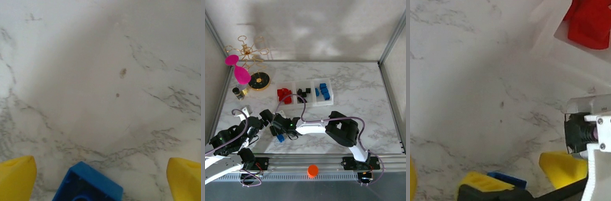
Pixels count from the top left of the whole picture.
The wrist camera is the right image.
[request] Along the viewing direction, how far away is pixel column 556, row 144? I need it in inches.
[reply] Roughly 12.9 in from the viewpoint.
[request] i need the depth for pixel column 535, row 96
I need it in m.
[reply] I'd estimate 0.329 m.
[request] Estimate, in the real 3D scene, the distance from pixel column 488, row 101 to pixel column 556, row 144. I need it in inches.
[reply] approx 3.4 in
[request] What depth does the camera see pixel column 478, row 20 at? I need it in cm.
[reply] 31.9 cm from the camera.
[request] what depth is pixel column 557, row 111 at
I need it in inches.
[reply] The depth is 13.2 in.
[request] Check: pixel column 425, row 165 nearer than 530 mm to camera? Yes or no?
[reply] yes
